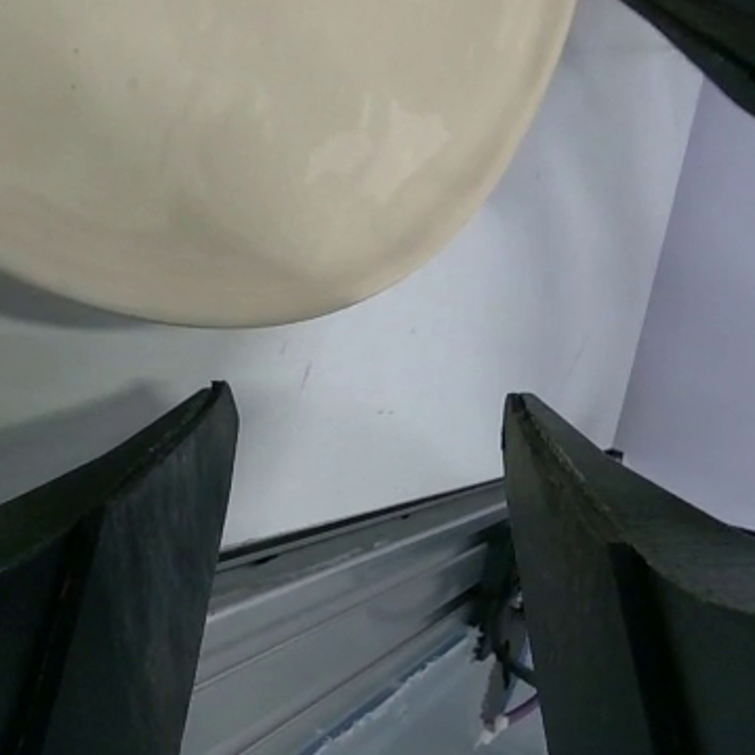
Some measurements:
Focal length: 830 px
Q: Would the gripper still be short of the plate @ (196, 59) after advancing 6cm in the direction it points? Reply YES or NO.
A: NO
Q: Determine the left-right offset of the plate @ (196, 59) from the fingertips. [centimetres]
A: It's 2.5cm left.
